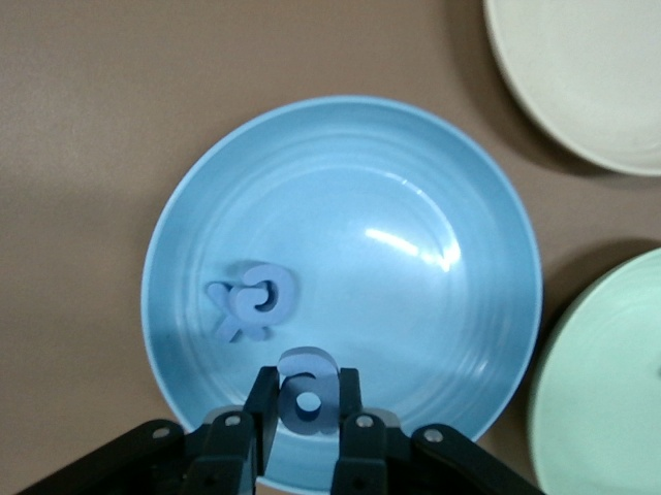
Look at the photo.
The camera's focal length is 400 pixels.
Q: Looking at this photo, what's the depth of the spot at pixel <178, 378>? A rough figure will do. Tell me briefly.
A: Around 19 cm.
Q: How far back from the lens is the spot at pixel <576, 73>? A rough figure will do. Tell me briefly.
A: About 23 cm.
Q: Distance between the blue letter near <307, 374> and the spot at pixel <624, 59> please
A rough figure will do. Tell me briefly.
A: I get 26 cm.
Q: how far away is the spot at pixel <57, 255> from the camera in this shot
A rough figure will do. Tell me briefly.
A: About 20 cm.
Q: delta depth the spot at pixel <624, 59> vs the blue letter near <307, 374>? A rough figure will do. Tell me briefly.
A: The spot at pixel <624, 59> is 9 cm farther back.
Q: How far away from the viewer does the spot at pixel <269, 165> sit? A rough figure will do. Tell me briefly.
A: Maybe 20 cm.
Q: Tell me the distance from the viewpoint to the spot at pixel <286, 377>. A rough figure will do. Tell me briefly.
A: The depth is 14 cm.
